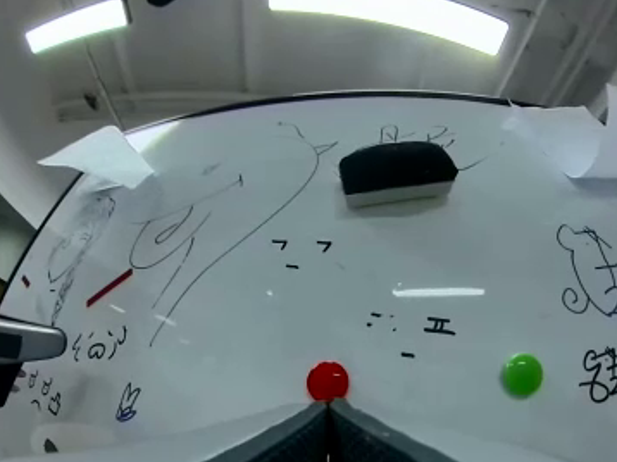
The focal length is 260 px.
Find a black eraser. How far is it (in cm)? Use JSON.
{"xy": [397, 171], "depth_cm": 24.1}
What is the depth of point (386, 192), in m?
0.245
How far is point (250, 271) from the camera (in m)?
0.240
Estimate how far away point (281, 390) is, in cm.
18.0
